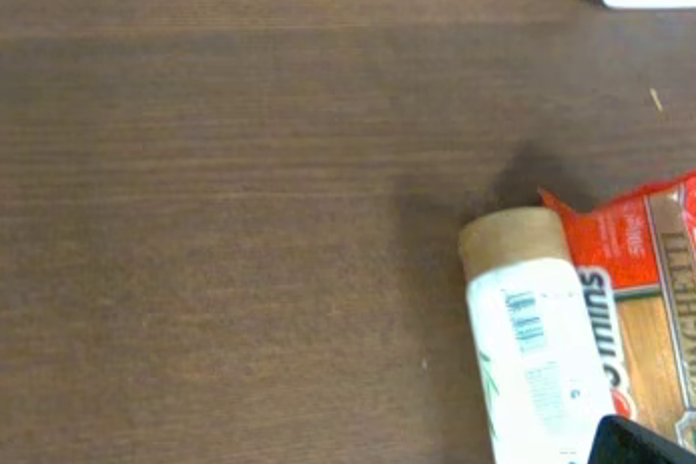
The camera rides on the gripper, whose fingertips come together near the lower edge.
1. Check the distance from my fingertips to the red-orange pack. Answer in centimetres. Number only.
26.2
